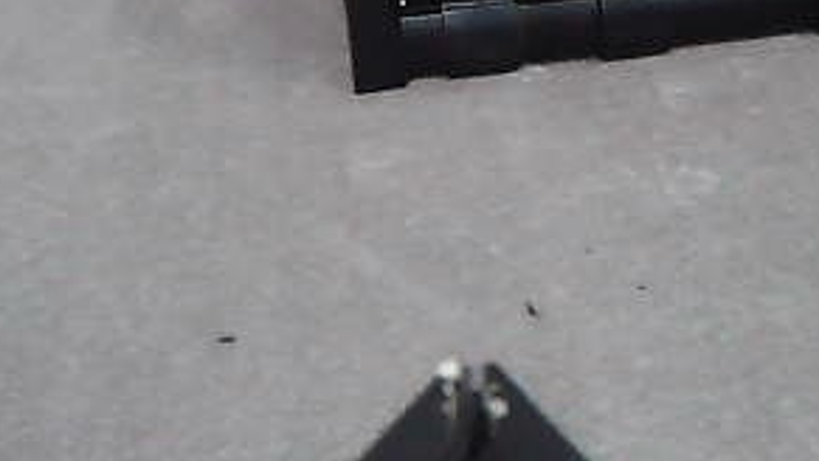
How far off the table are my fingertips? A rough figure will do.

About 4 inches.

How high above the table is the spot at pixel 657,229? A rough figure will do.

About 0 inches.

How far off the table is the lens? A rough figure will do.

About 8 inches.

